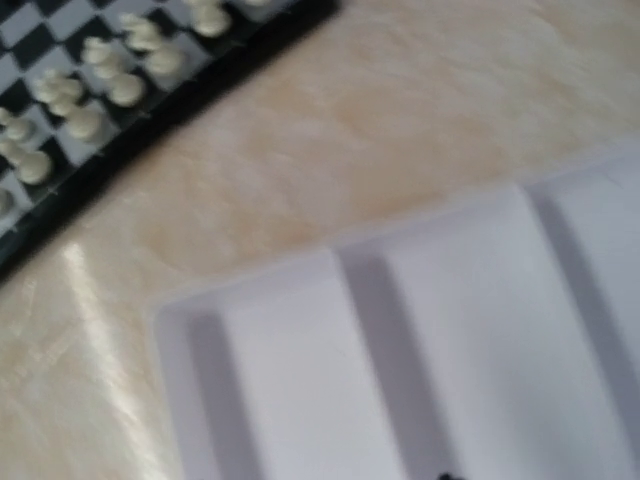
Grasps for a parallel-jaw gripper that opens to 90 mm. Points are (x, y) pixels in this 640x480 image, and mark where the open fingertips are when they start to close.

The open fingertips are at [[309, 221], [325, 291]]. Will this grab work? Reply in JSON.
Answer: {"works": true}

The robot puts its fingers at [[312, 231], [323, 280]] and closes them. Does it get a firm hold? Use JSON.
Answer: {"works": true}

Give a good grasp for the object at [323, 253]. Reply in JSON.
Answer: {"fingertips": [[311, 229], [319, 285]]}

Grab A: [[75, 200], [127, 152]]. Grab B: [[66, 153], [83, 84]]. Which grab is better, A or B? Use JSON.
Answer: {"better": "B", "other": "misses"}

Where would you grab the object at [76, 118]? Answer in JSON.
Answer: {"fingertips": [[54, 122], [102, 118]]}

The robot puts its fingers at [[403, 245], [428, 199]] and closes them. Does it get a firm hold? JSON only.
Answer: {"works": false, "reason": "slips"}

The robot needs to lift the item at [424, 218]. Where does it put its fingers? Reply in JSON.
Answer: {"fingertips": [[399, 199], [421, 252]]}

